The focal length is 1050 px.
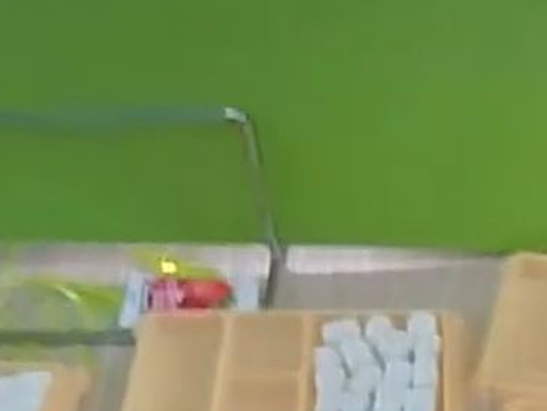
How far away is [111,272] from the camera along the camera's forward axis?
495 mm

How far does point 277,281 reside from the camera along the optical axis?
47.6cm

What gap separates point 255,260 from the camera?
1.598 ft

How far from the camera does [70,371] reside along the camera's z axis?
0.45 meters

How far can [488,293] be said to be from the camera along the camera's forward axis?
0.45 metres

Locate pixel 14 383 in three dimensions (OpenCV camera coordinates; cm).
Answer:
(-10.6, 7.4, 44.3)

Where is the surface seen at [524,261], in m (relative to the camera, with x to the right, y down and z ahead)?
(0.109, 0.024, 0.449)

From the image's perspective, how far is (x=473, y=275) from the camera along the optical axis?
45.4 cm

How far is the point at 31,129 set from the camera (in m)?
0.51

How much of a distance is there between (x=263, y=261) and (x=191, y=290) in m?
0.04

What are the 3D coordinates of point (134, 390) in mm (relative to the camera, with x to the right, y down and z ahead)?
(-56, 75, 430)

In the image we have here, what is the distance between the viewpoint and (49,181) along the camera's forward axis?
512mm

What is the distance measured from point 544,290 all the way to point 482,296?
27mm

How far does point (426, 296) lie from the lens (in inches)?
17.86
